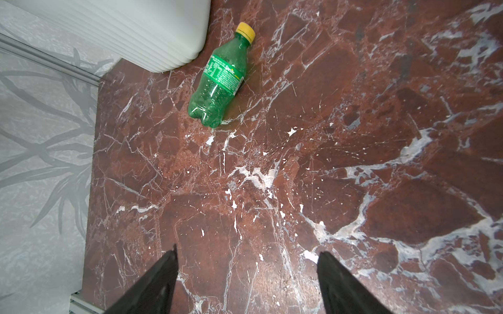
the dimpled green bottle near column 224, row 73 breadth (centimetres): 5.9
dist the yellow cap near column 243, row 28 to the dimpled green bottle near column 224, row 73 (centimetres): 7.2
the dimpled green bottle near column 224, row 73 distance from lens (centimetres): 27.0
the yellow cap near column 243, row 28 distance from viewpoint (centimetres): 27.2
